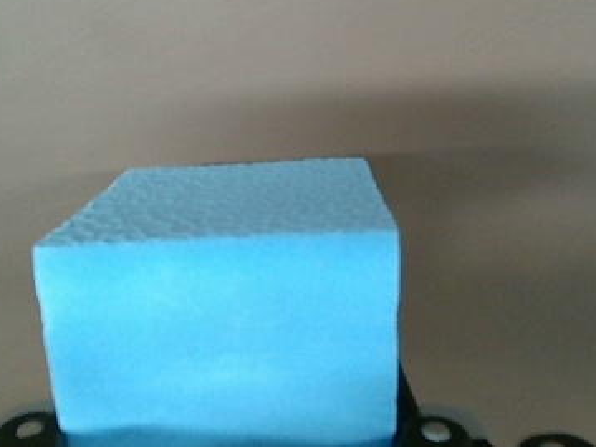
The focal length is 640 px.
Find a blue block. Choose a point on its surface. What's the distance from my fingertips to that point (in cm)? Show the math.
Where the fingertips would meet: pixel (255, 369), depth ≈ 16.4 cm
Blue block: pixel (221, 298), depth ≈ 10.4 cm
Ahead = object depth - fingertip depth = 10.4 - 16.4 = -6.0 cm
Right of the fingertips ≈ -0.2 cm
Down from the fingertips ≈ -3.3 cm
Straight-line distance = √(ahead² + right² + down²) = √((-6.0)² + (-0.2)² + (-3.3)²) = 6.9 cm
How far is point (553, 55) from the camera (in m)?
0.176
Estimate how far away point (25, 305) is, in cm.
19.5
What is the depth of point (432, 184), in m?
0.184
